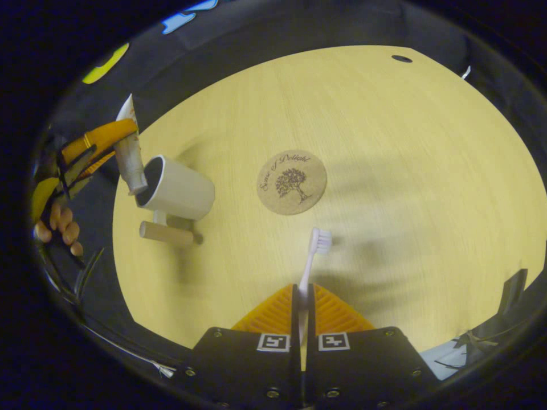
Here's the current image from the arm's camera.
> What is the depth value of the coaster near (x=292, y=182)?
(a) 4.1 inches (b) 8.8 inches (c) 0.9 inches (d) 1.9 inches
b
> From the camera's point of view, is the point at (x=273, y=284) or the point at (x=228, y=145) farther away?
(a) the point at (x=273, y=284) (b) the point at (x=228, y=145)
b
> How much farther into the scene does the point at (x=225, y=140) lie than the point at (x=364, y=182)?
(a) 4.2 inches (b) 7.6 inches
a
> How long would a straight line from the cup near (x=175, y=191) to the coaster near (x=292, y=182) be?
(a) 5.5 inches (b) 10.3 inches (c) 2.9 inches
a
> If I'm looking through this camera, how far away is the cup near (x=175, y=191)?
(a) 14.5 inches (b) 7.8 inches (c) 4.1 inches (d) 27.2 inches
b
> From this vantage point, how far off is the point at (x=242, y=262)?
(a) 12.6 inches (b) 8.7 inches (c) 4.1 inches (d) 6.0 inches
b
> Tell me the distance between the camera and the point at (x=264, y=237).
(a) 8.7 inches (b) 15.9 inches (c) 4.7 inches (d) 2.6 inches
a
